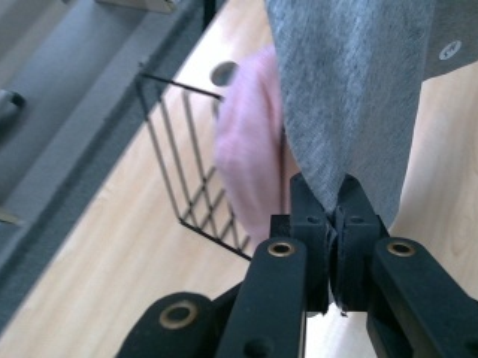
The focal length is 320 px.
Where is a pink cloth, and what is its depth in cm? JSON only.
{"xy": [245, 166], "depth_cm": 24.1}
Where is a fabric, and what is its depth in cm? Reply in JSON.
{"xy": [351, 90], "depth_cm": 8.5}
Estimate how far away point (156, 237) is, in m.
0.421
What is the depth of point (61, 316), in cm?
40.6
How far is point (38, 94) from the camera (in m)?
1.535
